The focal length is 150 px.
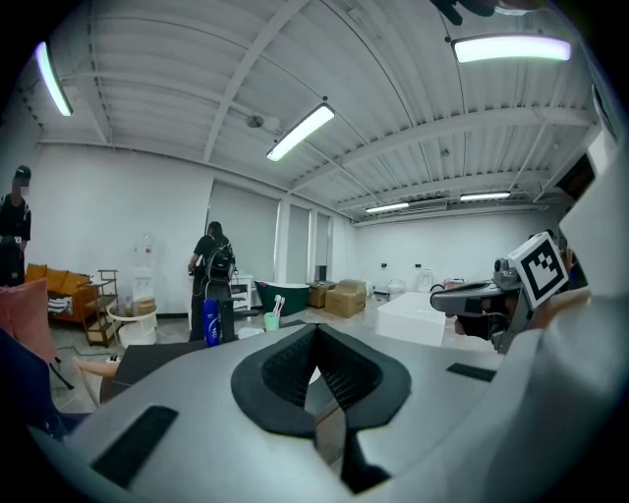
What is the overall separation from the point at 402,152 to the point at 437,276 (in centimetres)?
358.7

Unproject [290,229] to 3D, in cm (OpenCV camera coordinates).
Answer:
(-65.3, -53.1, 368.3)

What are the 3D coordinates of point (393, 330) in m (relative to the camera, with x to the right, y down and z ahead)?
(0.841, 0.877, 1.402)

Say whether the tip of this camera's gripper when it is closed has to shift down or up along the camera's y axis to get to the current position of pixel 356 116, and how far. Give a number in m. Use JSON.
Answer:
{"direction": "up", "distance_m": 1.765}

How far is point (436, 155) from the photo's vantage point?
73.40 inches

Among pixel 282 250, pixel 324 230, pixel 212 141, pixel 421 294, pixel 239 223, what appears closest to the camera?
pixel 212 141

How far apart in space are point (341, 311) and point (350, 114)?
324.7 centimetres

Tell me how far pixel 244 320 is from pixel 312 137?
3.131 meters

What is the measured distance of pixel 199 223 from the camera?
2192mm

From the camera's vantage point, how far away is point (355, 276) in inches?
211.83

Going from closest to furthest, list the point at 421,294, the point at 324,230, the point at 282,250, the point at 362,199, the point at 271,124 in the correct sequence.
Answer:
the point at 271,124, the point at 421,294, the point at 282,250, the point at 362,199, the point at 324,230

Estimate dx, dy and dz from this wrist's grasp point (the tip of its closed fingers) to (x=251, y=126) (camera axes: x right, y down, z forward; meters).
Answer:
(-0.732, -1.436, 1.177)

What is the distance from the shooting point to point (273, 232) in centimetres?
338.7

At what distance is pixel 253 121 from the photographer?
123.1 cm

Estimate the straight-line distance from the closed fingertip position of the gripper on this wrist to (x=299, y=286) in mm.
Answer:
3112

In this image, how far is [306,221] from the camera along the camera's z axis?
4.072m

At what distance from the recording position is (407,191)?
3.052 m

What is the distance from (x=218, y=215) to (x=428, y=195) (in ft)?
16.232

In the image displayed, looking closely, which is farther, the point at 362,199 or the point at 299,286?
the point at 362,199

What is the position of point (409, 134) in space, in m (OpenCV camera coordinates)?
(1.253, -1.574, 1.505)

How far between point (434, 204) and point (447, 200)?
1.826 ft

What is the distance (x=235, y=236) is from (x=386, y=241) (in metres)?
4.478

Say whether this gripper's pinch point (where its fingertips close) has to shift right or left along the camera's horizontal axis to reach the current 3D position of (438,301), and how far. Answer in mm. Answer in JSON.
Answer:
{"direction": "right", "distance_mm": 170}

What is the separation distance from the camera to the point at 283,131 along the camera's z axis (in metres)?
1.726

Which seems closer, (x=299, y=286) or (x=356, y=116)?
(x=356, y=116)

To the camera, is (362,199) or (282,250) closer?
(282,250)

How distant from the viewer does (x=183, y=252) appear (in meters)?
1.983
